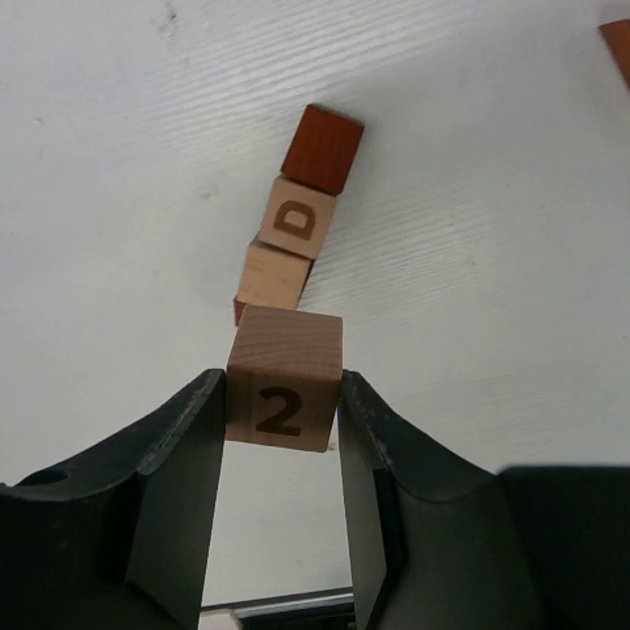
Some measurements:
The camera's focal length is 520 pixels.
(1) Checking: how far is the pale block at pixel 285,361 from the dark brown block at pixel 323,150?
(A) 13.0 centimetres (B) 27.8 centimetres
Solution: A
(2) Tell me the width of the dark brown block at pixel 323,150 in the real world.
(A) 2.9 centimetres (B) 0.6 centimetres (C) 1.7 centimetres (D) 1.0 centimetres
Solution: A
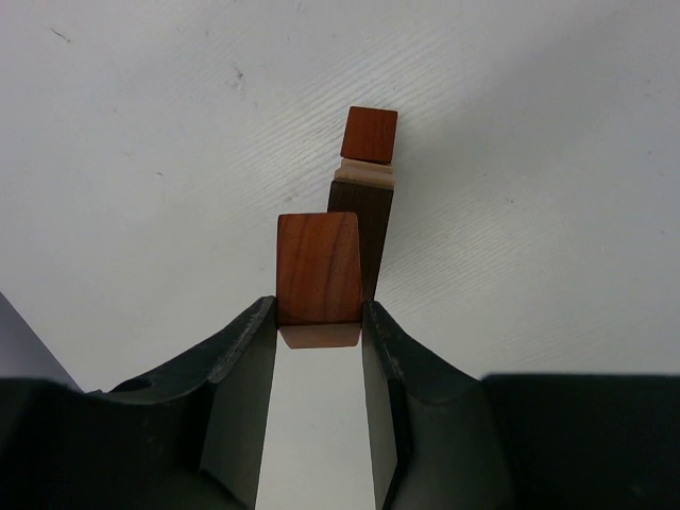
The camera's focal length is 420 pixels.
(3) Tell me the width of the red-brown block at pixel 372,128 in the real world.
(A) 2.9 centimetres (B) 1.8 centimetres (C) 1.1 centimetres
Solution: A
